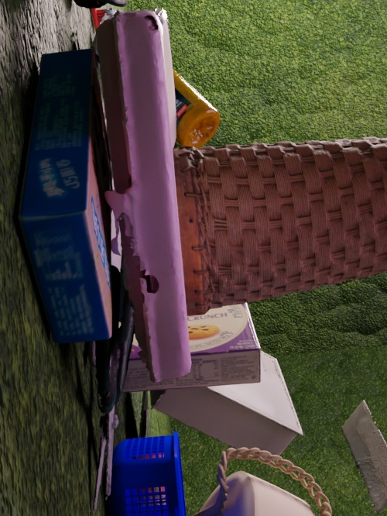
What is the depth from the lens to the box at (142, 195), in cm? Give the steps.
Edges: (130, 11), (159, 382)
True size across the line of sight: about 22.3 cm
Size in pixels = sqrt((159 - 130)^2 + (382 - 11)^2) = 372 px
Focal length: about 710 px
Depth = focal length * true size / size in pixels = 710 * 22.3 / 372 = 42.6 cm
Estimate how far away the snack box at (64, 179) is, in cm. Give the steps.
Edges: (47, 53), (71, 342)
True size across the line of sight: about 15.9 cm
Size in pixels = sqrt((71 - 47)^2 + (342 - 53)^2) = 290 px
Depth = focal length * true size / size in pixels = 710 * 15.9 / 290 = 38.9 cm
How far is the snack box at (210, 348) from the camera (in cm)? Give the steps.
Edges: (130, 354), (259, 344)
True size across the line of sight: about 13.7 cm
Size in pixels = sqrt((259 - 130)^2 + (354 - 344)^2) = 129 px
Depth = focal length * true size / size in pixels = 710 * 13.7 / 129 = 75.4 cm
